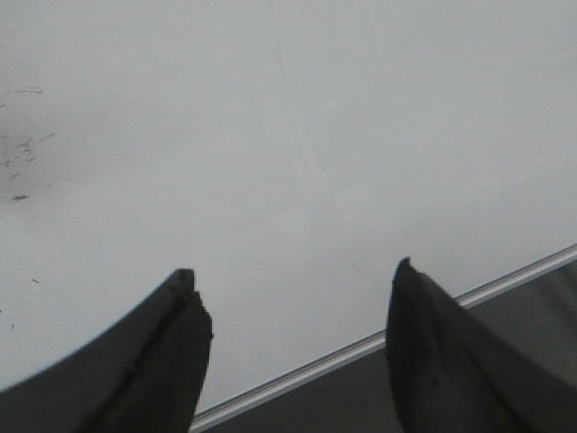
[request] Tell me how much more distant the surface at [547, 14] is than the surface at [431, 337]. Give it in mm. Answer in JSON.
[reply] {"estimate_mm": 295}
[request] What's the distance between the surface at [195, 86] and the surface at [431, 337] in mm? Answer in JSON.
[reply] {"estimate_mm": 267}
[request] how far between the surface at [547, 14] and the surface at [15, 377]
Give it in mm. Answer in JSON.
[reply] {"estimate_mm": 446}
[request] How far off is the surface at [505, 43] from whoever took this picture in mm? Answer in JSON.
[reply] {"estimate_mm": 393}
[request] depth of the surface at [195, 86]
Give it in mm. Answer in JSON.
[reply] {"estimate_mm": 332}
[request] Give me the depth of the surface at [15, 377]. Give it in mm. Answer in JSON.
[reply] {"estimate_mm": 373}
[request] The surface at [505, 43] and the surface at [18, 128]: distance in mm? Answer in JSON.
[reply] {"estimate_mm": 328}
